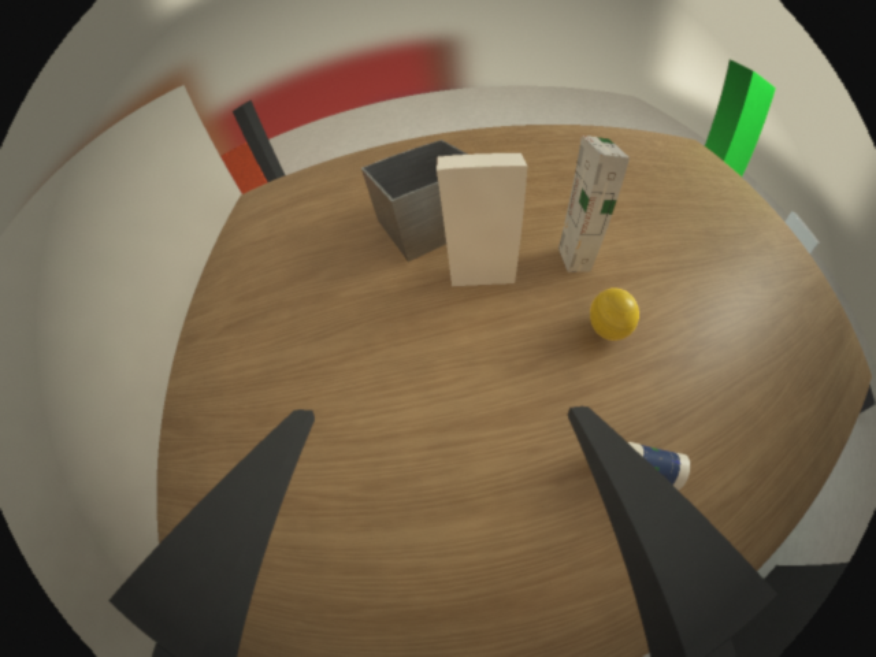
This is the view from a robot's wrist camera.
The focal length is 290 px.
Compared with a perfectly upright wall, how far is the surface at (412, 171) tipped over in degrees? 0°
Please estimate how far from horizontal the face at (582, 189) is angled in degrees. 90°
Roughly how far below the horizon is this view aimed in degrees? 58°
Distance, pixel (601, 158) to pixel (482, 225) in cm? 16.1 cm
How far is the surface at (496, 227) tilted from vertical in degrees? 0°
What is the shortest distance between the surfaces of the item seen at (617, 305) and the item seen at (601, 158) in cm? 6.8 cm
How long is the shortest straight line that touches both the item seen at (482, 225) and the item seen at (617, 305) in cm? 11.1 cm
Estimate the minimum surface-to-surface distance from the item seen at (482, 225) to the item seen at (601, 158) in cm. 8.6 cm
